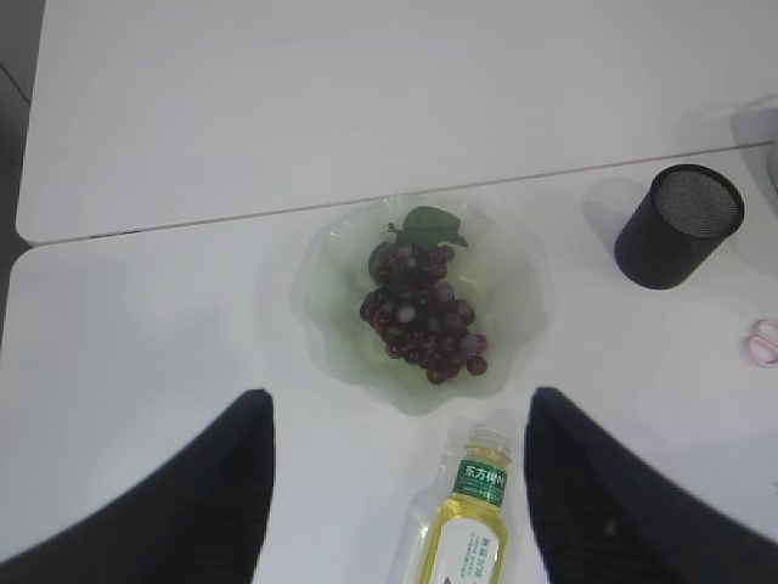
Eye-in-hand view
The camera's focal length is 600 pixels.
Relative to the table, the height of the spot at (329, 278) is 3.9 cm.
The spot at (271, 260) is 0.0 cm above the table.
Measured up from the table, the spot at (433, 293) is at 7.9 cm.
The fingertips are 43.2 cm off the table.
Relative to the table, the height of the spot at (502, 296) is 2.5 cm.
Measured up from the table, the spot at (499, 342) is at 3.9 cm.
